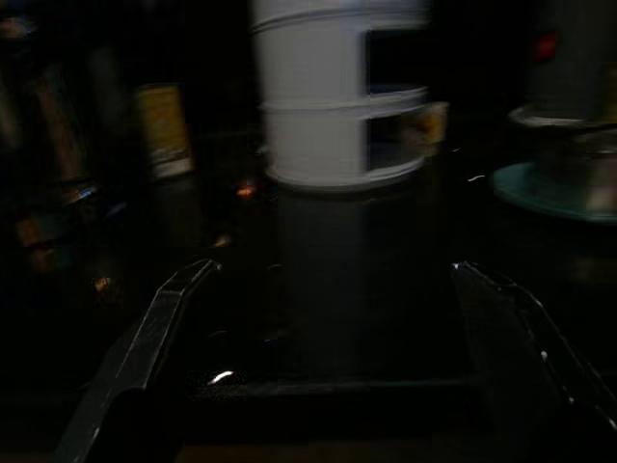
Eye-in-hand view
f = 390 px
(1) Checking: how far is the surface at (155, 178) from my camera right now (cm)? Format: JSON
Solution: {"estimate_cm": 61.1}
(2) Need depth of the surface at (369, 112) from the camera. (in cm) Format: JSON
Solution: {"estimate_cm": 47.1}
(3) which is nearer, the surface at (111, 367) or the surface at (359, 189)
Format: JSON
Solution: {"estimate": "surface at (111, 367)"}
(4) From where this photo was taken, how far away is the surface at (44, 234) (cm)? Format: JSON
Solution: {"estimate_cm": 42.8}
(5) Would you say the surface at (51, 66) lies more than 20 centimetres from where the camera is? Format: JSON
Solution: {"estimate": true}
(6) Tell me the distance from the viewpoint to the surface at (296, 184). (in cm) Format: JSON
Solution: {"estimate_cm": 52.1}
